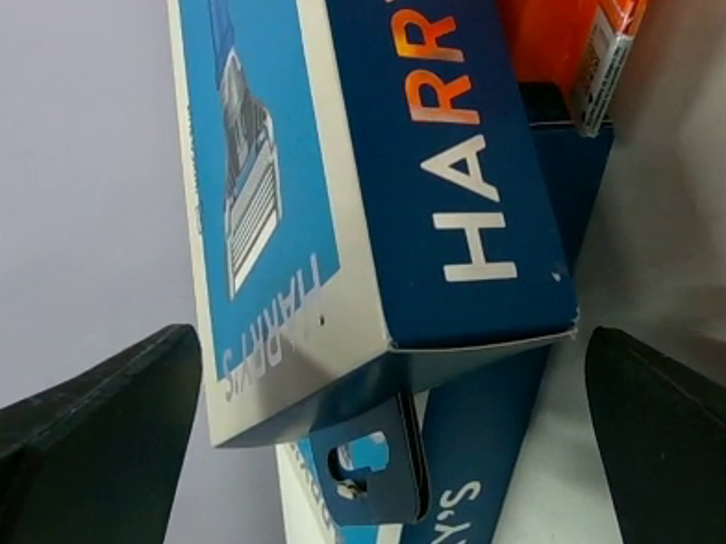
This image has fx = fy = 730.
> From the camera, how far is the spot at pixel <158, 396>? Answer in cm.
12.7 cm from the camera.
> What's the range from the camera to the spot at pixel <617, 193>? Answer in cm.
Depth: 15.3 cm.
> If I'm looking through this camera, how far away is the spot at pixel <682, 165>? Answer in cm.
Somewhere near 13.5 cm.
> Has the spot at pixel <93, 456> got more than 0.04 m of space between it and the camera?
yes
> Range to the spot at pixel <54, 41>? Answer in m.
About 0.462 m.
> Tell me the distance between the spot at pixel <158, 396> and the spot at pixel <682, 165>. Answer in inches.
Somewhere around 4.1 in.
